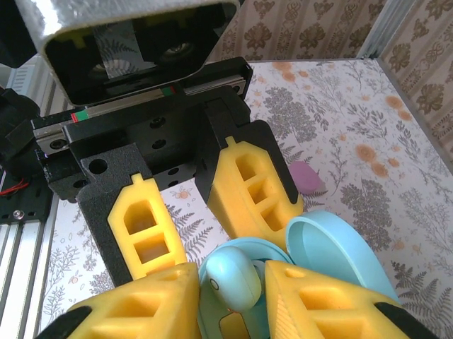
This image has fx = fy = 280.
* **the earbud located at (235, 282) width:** 1.5 centimetres
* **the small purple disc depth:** 46.0 centimetres
